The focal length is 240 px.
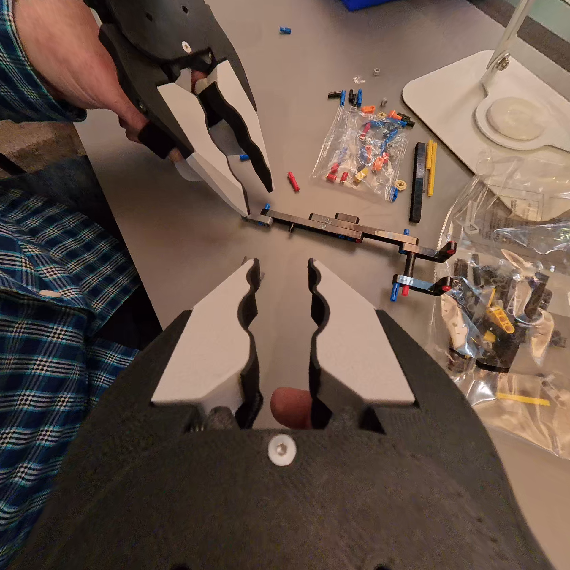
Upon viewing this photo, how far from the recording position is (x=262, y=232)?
24.2 cm

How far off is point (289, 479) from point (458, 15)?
57.8 cm

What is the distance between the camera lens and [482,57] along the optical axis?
1.024ft

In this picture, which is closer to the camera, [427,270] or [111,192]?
[427,270]

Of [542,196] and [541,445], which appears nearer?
[541,445]

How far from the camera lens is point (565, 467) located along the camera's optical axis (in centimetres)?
17.9

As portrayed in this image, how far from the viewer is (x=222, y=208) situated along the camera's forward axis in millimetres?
251

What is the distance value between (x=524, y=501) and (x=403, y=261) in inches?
7.78

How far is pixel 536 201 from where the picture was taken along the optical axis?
24.3 cm

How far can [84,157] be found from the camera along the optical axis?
32.1 centimetres

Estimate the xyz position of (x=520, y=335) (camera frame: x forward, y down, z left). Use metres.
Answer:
(0.196, 0.042, -0.193)

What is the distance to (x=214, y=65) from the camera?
7.26 inches

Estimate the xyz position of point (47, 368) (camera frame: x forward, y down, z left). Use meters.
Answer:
(0.173, 0.060, 0.172)

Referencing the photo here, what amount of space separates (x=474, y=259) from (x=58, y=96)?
1.238 ft

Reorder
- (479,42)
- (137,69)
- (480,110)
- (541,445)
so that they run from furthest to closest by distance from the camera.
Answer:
(479,42), (480,110), (541,445), (137,69)

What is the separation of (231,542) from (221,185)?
0.203 meters

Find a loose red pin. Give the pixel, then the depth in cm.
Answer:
(293, 181), 25.4 cm

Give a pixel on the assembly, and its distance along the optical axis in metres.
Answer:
(336, 228), 0.227 metres

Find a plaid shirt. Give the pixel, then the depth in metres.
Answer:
[46,308], 0.176 metres

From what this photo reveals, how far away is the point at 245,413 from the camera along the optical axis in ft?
0.626
